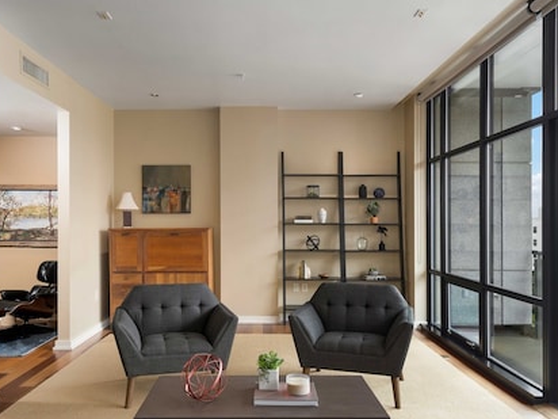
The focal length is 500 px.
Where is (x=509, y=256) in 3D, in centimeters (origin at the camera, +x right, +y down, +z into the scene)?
(204, 42, 449)

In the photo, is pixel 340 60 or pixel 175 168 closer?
pixel 340 60

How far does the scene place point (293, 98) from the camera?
261 inches

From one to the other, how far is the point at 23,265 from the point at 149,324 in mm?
4562

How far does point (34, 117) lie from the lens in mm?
6282

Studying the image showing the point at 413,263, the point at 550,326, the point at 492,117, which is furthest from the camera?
the point at 413,263

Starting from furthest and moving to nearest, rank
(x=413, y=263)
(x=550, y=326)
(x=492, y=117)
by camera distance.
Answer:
1. (x=413, y=263)
2. (x=492, y=117)
3. (x=550, y=326)

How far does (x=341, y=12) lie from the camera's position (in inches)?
154

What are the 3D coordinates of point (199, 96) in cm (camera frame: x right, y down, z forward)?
(-103, -146, 649)

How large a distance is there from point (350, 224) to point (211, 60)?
3.18 meters

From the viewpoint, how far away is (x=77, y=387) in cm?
420

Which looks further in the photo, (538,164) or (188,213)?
(188,213)

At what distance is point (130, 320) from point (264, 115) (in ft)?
12.6

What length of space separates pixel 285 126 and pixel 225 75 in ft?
6.27

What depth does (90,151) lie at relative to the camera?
20.7 feet

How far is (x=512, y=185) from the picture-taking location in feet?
14.7

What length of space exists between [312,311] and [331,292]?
274mm

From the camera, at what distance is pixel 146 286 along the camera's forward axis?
4.45m

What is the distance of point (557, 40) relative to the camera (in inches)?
148

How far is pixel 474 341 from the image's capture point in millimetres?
5256

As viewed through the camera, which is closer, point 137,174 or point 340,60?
point 340,60

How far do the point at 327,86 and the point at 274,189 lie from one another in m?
1.68

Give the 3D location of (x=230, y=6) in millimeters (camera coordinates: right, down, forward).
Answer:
(-362, -1523, 3762)
